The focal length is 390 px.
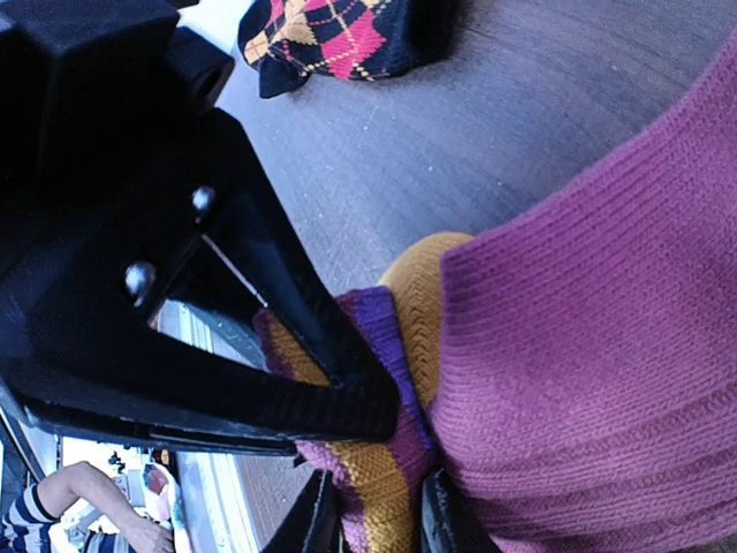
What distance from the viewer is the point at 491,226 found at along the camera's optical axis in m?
0.092

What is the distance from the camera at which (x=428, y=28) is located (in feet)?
0.345

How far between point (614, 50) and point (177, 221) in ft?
0.310

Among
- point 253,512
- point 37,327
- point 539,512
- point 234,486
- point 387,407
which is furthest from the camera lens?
point 234,486

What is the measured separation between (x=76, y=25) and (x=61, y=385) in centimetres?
4.5

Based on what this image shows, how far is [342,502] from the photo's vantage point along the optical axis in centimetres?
7.7

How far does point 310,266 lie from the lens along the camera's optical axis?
0.084m

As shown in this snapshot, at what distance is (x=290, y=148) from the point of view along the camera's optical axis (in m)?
0.209

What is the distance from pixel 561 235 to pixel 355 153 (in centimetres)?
10.3

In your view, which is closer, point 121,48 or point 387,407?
point 121,48

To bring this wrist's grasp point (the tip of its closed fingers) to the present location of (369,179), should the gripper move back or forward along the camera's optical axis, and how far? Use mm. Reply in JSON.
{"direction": "forward", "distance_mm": 47}

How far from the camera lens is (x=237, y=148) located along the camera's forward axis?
0.077 meters

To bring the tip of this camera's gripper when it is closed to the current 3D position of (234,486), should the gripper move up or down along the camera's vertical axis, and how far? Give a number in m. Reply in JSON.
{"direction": "down", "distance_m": 0.105}

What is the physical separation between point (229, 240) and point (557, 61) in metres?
0.087

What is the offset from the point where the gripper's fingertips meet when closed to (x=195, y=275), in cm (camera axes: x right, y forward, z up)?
(-4.9, 0.3, 5.4)

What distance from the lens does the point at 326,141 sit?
173 millimetres

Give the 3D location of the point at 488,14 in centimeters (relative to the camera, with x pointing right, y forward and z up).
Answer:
(3.4, 9.5, 7.7)

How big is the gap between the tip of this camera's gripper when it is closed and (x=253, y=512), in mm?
179

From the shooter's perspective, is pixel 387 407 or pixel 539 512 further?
pixel 387 407

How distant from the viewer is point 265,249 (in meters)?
0.080

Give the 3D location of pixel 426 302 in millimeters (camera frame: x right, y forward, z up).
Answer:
(13, 94, -7)

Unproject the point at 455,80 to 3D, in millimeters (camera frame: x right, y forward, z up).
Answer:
(24, 106, 58)

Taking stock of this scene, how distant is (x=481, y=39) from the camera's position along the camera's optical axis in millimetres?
97

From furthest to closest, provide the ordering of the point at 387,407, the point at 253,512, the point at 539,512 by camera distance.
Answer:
the point at 253,512 → the point at 387,407 → the point at 539,512

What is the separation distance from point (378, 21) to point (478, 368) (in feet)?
0.417

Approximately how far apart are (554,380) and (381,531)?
0.163ft
